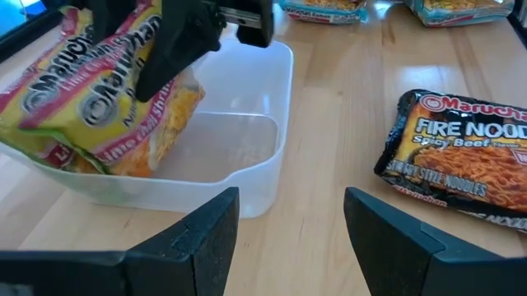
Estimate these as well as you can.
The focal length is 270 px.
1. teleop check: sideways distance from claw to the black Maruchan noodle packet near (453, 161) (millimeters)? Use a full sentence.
I need to move sideways to line up with the black Maruchan noodle packet near (453, 161), and the move is 137 mm right.
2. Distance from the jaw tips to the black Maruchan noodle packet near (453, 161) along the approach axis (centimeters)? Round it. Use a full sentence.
Depth-wise, along the approach, the black Maruchan noodle packet near (453, 161) lies in front of the fingers by 10 cm.
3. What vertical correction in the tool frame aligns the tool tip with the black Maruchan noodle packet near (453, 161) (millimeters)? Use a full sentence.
The up/down move of the end effector in its own frame that lines it up with the black Maruchan noodle packet near (453, 161) is 24 mm down.
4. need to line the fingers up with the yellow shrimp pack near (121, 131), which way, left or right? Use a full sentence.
To line up with the yellow shrimp pack near (121, 131), the gripper must shift left.
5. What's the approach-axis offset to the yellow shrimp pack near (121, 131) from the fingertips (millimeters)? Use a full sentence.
Looking down the gripper's axis, the fingertips are behind the yellow shrimp pack near (121, 131) by 83 mm.
